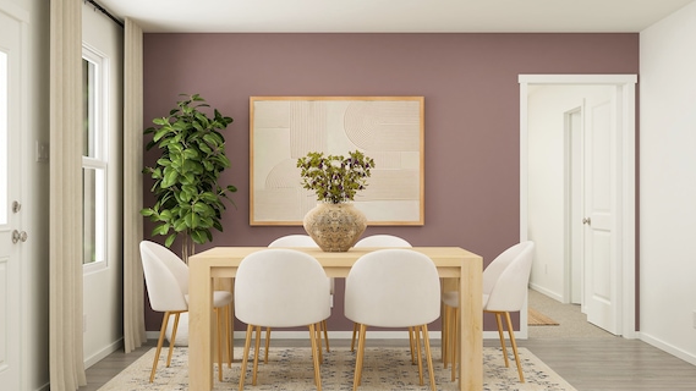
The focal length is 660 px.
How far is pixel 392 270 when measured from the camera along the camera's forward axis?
337 centimetres

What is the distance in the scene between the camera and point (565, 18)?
4968mm

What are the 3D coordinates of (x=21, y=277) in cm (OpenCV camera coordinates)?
(-170, 43, 341)

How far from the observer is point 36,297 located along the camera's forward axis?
3585 mm

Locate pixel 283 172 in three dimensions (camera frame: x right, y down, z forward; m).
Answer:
(-0.53, -0.18, 5.33)

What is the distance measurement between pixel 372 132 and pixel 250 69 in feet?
3.69

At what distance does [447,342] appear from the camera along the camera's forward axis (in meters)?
4.30

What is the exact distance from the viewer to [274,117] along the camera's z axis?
533cm

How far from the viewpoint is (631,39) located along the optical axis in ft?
17.7

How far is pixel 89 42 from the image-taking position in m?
4.43

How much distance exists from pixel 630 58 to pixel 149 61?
3928mm

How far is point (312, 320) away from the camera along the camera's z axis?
3.42 m

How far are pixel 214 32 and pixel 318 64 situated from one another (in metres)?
0.88

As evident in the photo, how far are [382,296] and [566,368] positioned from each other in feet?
5.51

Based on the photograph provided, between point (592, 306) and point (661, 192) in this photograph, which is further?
point (592, 306)

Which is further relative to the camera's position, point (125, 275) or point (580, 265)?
point (580, 265)

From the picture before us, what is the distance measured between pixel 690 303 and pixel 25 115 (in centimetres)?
437

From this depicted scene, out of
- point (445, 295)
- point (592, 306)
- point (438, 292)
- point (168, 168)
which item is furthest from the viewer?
point (592, 306)

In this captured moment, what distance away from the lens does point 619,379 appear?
4047 mm

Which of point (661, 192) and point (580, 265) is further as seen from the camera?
point (580, 265)

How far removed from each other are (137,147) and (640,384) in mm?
3889

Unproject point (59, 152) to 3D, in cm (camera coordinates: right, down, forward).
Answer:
(-159, -24, 360)

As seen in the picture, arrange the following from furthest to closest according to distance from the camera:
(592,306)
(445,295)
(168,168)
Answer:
(592,306) → (168,168) → (445,295)
